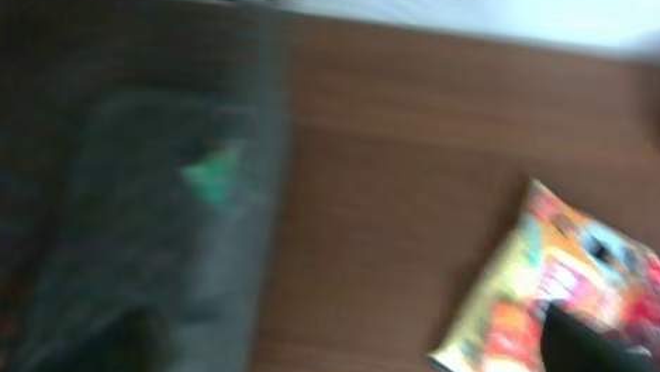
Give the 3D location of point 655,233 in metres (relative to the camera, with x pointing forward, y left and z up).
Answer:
(0.491, -0.361, -0.053)

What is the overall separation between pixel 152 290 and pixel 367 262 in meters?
0.226

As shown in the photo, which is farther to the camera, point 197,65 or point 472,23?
point 472,23

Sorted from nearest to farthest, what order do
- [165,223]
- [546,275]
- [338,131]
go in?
[546,275] < [165,223] < [338,131]

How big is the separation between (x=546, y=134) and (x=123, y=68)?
0.496 meters

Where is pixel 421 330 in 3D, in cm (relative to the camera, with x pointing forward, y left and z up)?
(48.2, -9.6, -15.1)

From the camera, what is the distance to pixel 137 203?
50.4 centimetres

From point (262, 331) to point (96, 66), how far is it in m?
0.341

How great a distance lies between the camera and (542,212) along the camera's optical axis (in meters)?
0.474

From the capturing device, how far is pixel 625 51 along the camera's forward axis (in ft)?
1.798

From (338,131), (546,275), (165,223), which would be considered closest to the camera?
(546,275)

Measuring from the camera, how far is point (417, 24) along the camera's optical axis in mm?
579

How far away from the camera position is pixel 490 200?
1.684ft

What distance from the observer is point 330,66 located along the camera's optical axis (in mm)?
571

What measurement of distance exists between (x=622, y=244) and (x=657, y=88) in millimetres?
224

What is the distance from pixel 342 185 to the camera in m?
0.530

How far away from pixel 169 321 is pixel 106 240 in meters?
0.113

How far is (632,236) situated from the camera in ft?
1.613

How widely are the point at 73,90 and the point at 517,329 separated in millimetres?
515

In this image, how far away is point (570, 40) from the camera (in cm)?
55.1

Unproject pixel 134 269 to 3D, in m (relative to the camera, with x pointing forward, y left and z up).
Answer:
(0.487, 0.203, -0.087)

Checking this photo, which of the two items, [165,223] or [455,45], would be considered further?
[455,45]

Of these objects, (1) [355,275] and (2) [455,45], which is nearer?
(1) [355,275]
